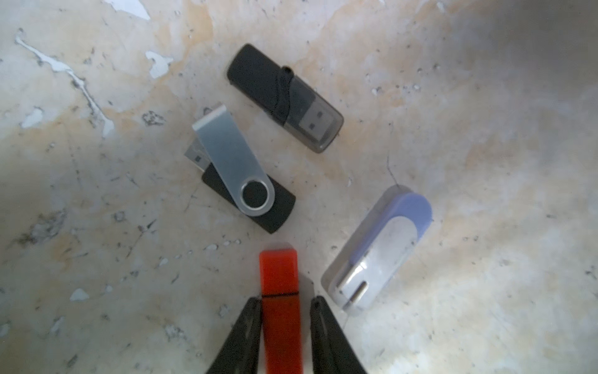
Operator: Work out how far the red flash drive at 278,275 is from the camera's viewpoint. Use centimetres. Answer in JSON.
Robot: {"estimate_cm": 8.7}
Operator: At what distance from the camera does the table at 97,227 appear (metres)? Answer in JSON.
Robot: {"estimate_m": 0.090}
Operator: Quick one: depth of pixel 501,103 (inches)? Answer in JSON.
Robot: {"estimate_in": 3.9}
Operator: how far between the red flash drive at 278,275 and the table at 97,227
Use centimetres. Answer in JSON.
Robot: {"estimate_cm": 8.1}
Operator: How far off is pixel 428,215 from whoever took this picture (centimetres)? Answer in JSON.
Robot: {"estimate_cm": 9.3}
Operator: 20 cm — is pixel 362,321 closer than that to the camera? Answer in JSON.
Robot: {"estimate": true}
